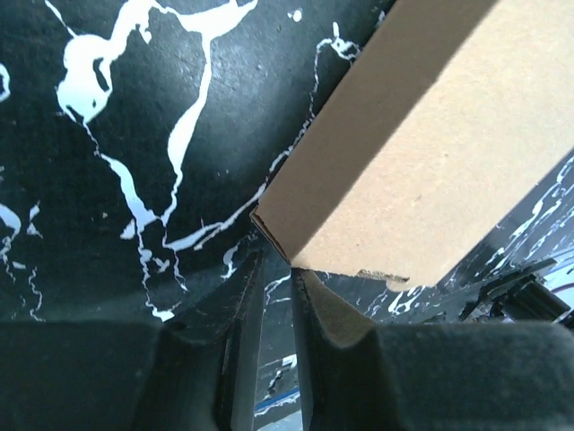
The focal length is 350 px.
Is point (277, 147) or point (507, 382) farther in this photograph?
point (277, 147)

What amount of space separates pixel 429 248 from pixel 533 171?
2.43 inches

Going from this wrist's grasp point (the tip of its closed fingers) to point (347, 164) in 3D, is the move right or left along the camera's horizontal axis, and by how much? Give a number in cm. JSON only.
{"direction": "right", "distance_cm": 2.3}

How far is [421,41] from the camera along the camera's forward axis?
100 millimetres

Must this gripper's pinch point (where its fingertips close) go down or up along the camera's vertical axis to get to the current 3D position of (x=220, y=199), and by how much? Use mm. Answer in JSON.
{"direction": "up", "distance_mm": 25}

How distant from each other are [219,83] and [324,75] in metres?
0.036

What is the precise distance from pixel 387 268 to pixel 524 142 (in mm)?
76

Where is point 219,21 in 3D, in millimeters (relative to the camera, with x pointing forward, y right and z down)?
(88, -16, -50)

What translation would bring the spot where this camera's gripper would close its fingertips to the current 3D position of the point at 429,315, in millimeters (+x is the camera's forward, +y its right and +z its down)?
(231, 163, 87)

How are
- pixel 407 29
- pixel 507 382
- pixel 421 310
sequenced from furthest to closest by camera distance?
1. pixel 421 310
2. pixel 407 29
3. pixel 507 382

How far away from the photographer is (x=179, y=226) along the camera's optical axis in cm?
12.5

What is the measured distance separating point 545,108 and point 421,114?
0.221 feet

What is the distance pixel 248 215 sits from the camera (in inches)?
5.47

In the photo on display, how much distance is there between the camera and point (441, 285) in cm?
32.6

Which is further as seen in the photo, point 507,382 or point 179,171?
point 179,171

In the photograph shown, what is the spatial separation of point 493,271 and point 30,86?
44.1 centimetres

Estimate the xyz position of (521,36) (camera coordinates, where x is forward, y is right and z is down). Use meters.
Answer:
(0.100, 0.069, -0.052)

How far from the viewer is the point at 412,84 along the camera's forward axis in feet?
0.330

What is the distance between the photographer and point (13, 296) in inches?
4.30

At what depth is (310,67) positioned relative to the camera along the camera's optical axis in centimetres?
11.0

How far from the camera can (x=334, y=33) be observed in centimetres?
10.6

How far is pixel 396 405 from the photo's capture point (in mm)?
29

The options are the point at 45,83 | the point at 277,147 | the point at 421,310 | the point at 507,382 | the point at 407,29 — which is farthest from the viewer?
the point at 421,310

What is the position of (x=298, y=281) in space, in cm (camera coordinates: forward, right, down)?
(11.2, 0.6, 2.0)

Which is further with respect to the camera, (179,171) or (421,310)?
(421,310)

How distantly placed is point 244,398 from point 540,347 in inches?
2.69

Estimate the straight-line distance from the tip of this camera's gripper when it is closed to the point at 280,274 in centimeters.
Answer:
2.9
